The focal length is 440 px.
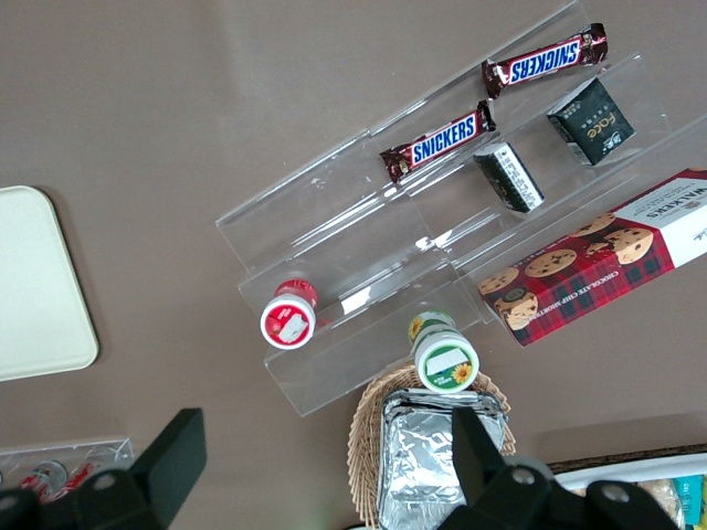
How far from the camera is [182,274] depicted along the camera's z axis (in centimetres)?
57.8

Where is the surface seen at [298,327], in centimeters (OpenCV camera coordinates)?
(-5.8, 6.2, 41.6)

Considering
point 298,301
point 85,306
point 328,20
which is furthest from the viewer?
point 85,306

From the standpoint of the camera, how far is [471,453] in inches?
4.55

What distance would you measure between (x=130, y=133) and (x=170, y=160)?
0.181 feet

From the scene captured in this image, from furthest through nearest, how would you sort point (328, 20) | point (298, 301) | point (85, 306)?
point (85, 306)
point (328, 20)
point (298, 301)

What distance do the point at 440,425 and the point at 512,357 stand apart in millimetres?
145

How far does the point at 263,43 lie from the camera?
51.7cm

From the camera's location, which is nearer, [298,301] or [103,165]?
[298,301]

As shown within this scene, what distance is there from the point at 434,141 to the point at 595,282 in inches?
8.51

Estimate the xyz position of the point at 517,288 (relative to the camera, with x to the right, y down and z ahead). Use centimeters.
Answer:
(15.4, 2.7, 43.0)

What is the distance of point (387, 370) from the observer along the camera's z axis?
0.561 meters

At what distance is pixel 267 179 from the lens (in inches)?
21.70

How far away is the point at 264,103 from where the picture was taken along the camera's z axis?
53.2cm

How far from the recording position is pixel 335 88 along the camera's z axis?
52.9 centimetres

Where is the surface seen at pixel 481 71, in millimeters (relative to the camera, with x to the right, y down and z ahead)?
(141, -223, 513)

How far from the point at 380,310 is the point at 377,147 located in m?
0.202

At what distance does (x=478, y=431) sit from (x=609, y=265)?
12.57 inches

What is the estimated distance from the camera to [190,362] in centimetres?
61.0

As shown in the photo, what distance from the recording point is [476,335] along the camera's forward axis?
23.82 inches

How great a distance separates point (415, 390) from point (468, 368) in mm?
219

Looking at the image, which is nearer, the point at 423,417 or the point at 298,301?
the point at 298,301
